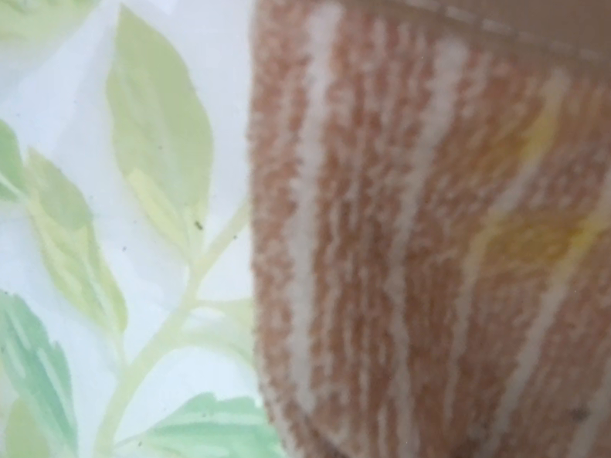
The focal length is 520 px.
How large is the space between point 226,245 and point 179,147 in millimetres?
23

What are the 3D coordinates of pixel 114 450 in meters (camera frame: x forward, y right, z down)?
(0.162, -0.051, 0.058)

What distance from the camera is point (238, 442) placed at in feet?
0.474

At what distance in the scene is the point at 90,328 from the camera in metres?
0.151

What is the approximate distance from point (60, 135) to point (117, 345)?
0.052 meters

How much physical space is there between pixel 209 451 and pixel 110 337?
0.126 ft

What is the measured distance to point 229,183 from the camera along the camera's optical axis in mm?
120

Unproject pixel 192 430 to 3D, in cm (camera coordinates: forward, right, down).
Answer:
(14.9, -2.8, 4.9)

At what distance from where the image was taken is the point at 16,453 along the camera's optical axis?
0.588 feet

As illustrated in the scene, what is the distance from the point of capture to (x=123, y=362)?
0.151m

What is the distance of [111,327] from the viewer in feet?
0.486

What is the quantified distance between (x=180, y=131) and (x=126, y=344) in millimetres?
58

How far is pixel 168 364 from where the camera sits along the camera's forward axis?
14.5 cm

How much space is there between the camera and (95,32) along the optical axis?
0.123m

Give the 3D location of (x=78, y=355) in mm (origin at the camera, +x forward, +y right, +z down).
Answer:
(156, -59, 31)

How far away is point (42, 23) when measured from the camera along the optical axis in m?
0.128
